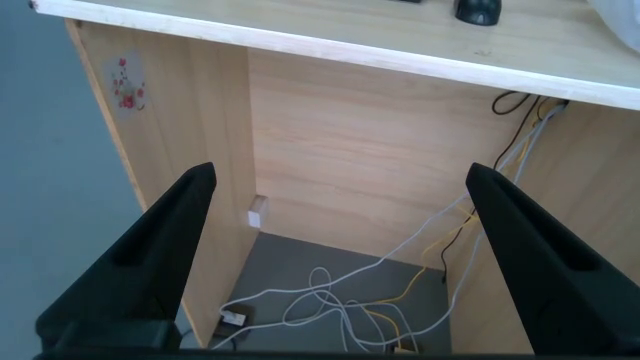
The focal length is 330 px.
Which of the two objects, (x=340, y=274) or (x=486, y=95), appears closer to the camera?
(x=486, y=95)

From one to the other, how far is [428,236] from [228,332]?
0.72m

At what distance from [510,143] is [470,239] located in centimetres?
34.0

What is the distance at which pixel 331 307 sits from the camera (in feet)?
3.63

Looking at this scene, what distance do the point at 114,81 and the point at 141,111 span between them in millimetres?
67

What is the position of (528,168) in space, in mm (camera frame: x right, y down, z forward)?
(510, -31, 813)

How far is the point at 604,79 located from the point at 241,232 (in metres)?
0.99

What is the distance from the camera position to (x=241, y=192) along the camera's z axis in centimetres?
100.6

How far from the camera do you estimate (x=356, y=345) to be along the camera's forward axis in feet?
3.43

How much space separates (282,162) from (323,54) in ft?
2.48

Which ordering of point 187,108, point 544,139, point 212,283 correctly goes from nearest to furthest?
point 187,108 → point 544,139 → point 212,283

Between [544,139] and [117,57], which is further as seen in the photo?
[544,139]

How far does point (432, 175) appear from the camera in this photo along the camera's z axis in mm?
973

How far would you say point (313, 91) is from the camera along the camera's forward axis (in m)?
0.87

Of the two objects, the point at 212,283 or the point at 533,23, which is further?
the point at 212,283

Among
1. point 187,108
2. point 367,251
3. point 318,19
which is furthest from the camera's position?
point 367,251

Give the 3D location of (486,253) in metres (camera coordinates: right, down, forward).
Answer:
(0.475, 0.207, 0.947)

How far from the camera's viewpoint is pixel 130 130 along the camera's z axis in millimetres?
471

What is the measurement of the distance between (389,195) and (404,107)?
0.31m

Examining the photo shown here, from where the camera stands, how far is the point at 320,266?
1211 mm

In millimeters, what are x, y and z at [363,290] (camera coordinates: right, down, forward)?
(149, 381, 1154)

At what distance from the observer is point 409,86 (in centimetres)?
81.3

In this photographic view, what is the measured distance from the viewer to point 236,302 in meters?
1.10
